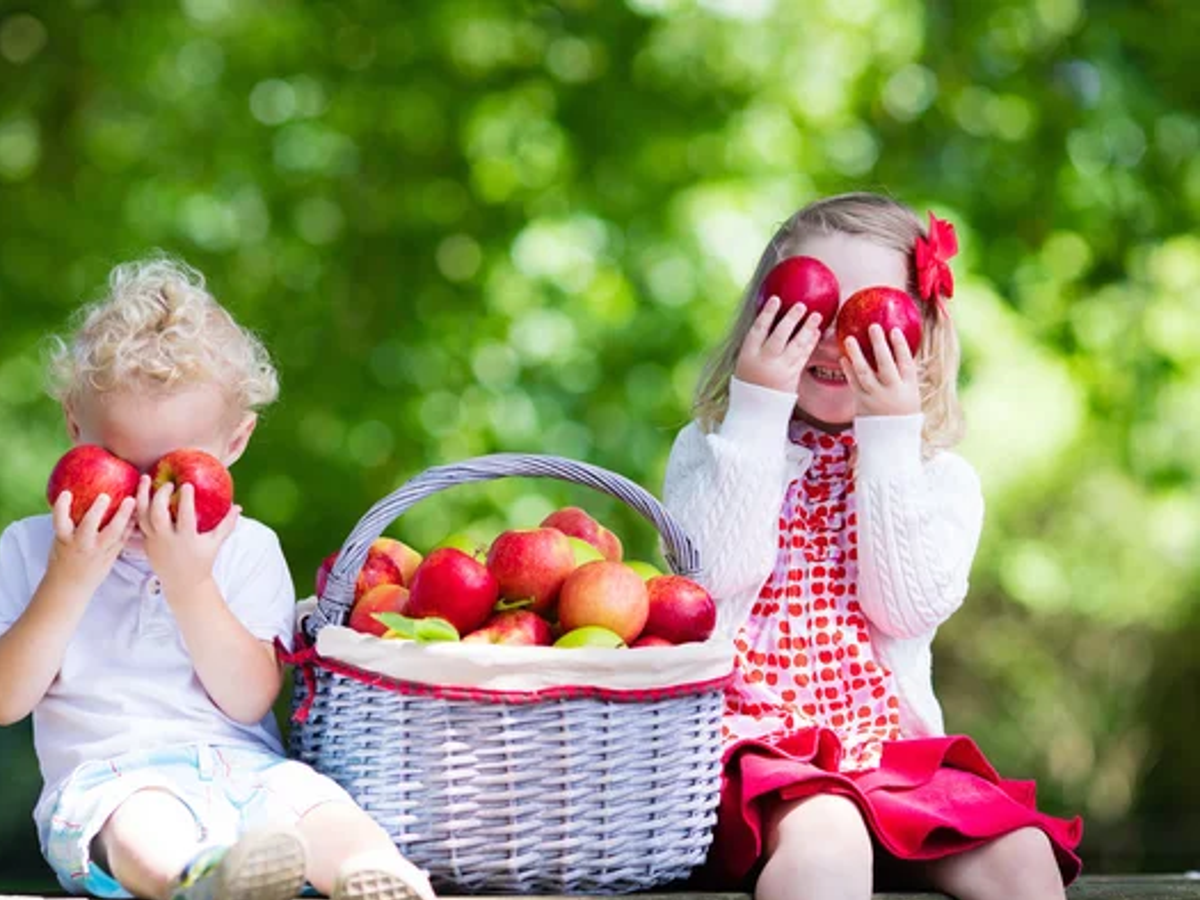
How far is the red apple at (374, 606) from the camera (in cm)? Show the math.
Edges: (351, 609), (404, 609)
True size ≈ 9.0 cm
Size in pixels = 404 − 351 = 53 px
Focal length ≈ 3350 px
Depth = focal length × true size / size in pixels = 3350 × 9.0 / 53 = 568.9 cm
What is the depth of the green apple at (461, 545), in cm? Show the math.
Edges: (435, 547), (485, 561)
True size ≈ 9.3 cm
Size in pixels = √((485 − 435)² + (561 − 547)²) = 52 px
Depth = focal length × true size / size in pixels = 3350 × 9.3 / 52 = 599.1 cm
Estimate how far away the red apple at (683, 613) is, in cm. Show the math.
Edges: (648, 609), (716, 609)
True size ≈ 11.3 cm
Size in pixels = 716 − 648 = 68 px
Depth = focal length × true size / size in pixels = 3350 × 11.3 / 68 = 556.7 cm
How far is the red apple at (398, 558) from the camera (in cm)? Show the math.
Edges: (374, 540), (416, 573)
True size ≈ 9.5 cm
Size in pixels = √((416 − 374)² + (573 − 540)²) = 53 px
Depth = focal length × true size / size in pixels = 3350 × 9.5 / 53 = 600.5 cm
